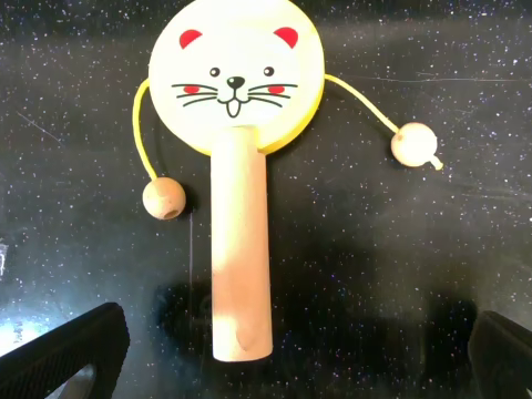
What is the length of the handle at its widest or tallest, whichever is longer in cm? about 5.4 centimetres
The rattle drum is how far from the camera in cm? about 8.7 centimetres
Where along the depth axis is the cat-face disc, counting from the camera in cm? about 8.7 centimetres
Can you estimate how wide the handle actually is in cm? about 1.3 centimetres
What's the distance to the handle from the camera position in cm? about 8.6 centimetres
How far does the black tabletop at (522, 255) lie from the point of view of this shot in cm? about 9.9 centimetres
